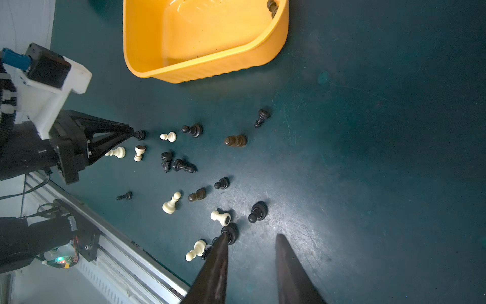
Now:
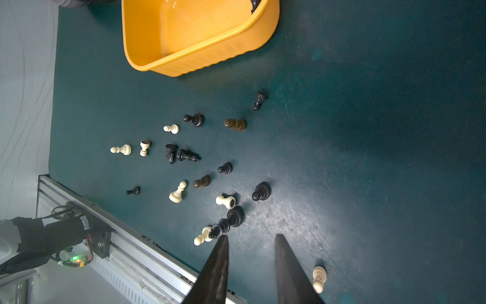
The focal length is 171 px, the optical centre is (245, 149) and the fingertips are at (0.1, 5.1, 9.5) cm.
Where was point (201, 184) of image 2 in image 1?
[196, 197]
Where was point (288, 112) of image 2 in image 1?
[291, 133]
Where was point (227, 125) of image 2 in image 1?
[227, 142]
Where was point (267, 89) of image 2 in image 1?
[270, 107]
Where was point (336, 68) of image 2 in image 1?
[342, 94]
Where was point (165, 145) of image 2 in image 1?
[161, 153]
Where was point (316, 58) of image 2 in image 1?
[323, 82]
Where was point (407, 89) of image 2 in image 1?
[413, 124]
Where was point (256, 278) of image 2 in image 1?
[247, 298]
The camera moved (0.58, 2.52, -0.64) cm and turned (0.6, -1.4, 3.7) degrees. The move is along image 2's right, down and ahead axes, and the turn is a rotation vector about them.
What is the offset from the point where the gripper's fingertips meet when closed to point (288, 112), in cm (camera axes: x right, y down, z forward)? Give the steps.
In image 1: (291, 133)
Lens distortion: small, but non-square pixels can throw off triangulation
Estimated depth ≈ 23.1 cm
Right of the camera ≈ 5.8 cm
Down from the camera ≈ -4.7 cm
From the fingertips = (right, down, depth) - fingertips = (5.8, -4.7, 23.1) - (0.1, 5.1, 9.5) = (5.7, -9.8, 13.6) cm
Between the fingers? no
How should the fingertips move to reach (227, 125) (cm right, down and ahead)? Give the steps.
In image 1: (227, 142)
Lens distortion: small
Corrected for the turn = (227, 142) rotated by (-0.6, 1.4, -3.7) degrees = (231, 145)
Parallax in y = 145 - 125 = 20 px
Pixels from centre = 145 - 149 = -4 px
Depth = (focal length · move down - pixels from centre · move ahead) / parallax = (171 · 2.52 - (-4) · (-0.64)) / 20 = (430.92 - 2.56) / 20 = 428.36 / 20 = 21.4 cm
Right of the camera ≈ -2.3 cm
Down from the camera ≈ -2.8 cm
From the fingertips = (right, down, depth) - fingertips = (-2.3, -2.8, 21.4) - (0.1, 5.1, 9.5) = (-2.4, -7.9, 11.9) cm
Between the fingers? no
